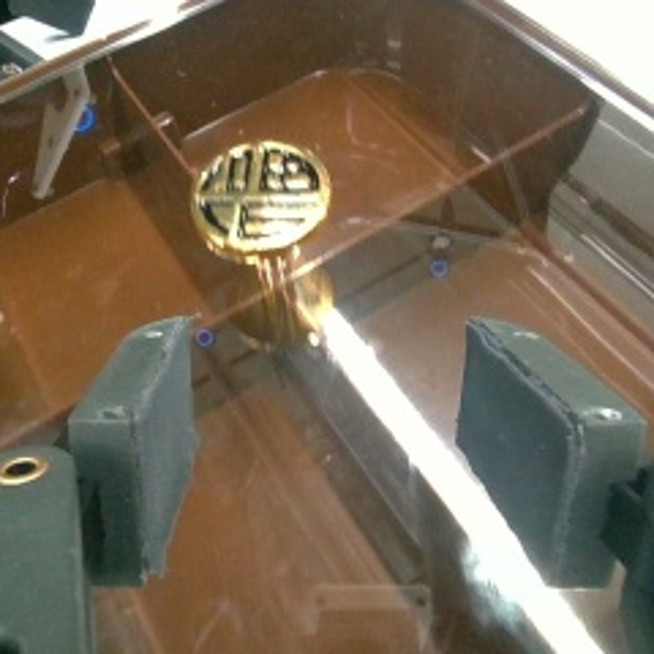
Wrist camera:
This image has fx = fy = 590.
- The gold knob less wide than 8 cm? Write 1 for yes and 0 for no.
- 1
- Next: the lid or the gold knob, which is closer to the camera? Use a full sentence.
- The nearer to the camera, of the lid and the gold knob, is the gold knob.
